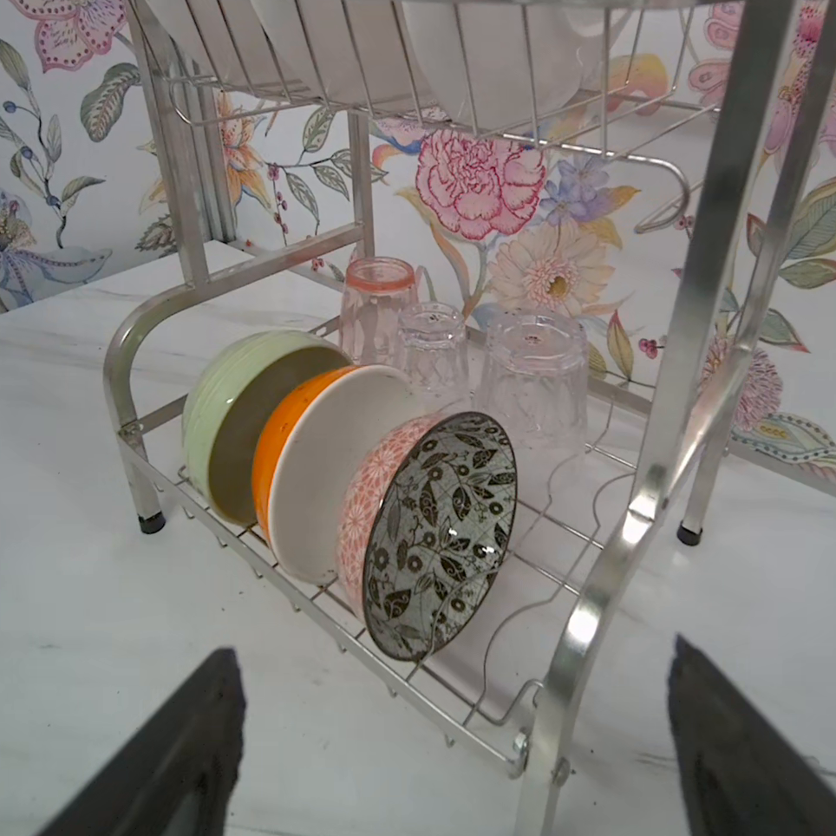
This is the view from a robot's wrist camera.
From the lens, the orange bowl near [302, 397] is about twenty-nine centimetres away.
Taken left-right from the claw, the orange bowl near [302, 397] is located seven centimetres left.
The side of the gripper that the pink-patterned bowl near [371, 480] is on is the left.
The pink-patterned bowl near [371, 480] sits twenty-six centimetres from the camera.
